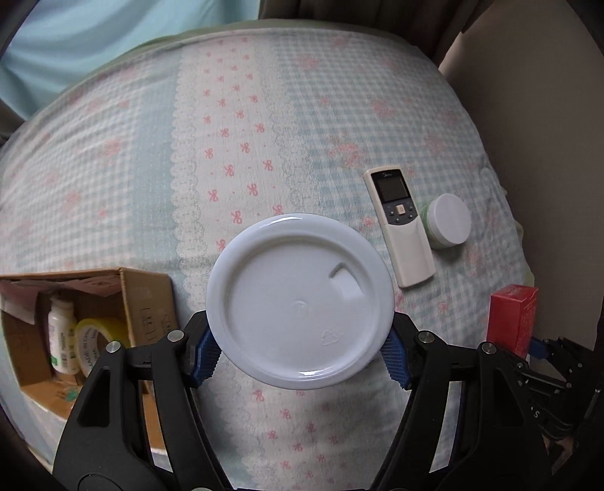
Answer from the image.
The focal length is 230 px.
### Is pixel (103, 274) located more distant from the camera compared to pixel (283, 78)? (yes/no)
no

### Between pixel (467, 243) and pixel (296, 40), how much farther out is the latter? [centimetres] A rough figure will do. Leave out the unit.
6

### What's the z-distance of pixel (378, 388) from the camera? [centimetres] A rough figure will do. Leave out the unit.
23

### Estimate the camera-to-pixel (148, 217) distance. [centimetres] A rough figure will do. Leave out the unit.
24

